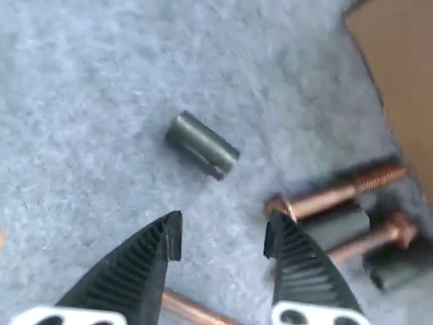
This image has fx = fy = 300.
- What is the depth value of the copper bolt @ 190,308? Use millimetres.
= 161
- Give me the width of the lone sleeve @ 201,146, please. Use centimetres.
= 1.7
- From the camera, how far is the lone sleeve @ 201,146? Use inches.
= 5.4
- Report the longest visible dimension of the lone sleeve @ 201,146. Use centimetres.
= 3.5
